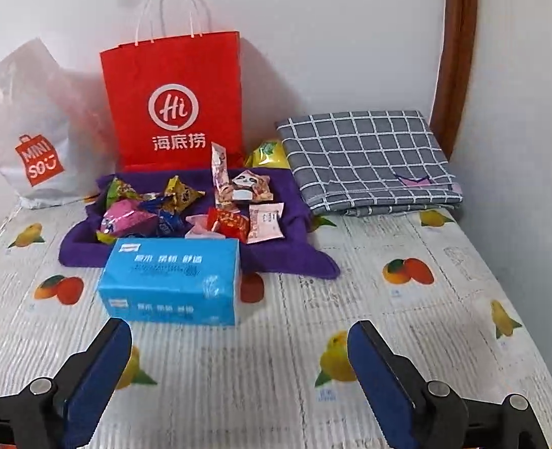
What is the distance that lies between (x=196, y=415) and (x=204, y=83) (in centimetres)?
45.5

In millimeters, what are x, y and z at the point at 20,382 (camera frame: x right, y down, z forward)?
(-286, 180, 231)

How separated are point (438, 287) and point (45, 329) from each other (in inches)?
20.56

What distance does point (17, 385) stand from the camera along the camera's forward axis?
8.95 inches

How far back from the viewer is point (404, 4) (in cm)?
49.2

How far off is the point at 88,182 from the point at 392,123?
0.62 metres

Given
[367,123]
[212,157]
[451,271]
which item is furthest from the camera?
[367,123]

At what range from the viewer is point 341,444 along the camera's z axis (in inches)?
9.05

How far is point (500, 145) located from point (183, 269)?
62.1cm

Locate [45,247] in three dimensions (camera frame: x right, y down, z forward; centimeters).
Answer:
(-37.6, 3.4, 41.1)

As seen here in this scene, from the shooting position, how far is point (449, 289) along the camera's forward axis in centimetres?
38.2

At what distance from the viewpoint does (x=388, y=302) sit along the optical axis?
366 millimetres

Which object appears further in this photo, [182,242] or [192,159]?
[192,159]

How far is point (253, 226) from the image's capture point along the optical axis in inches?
17.60

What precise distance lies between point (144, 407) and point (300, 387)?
0.15 m

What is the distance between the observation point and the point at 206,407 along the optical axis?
0.829 feet

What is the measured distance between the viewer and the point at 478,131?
55.6 cm

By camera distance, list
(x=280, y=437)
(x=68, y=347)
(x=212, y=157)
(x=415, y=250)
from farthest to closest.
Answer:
(x=212, y=157), (x=415, y=250), (x=68, y=347), (x=280, y=437)

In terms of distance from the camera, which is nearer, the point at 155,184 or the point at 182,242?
the point at 182,242

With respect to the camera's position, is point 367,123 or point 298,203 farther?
point 367,123

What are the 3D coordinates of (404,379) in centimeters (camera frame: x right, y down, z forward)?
(3.8, 4.3, 7.6)

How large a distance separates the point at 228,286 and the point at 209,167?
0.981ft

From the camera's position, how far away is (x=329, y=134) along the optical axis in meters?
0.58
